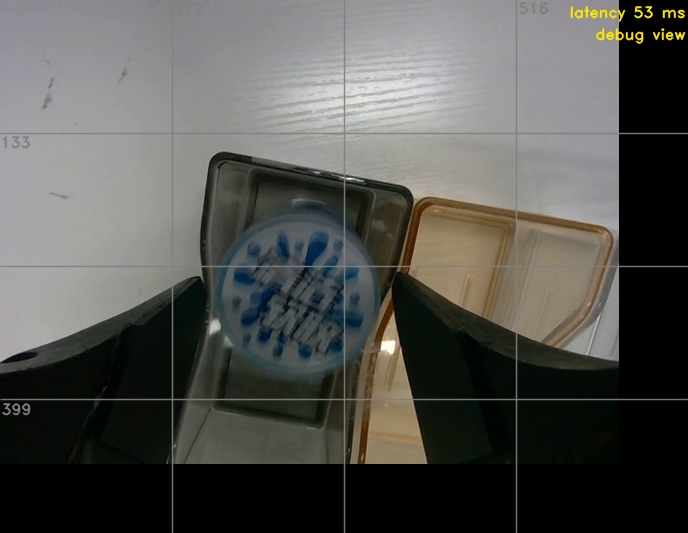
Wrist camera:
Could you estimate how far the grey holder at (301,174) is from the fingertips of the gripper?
4.2 centimeters.
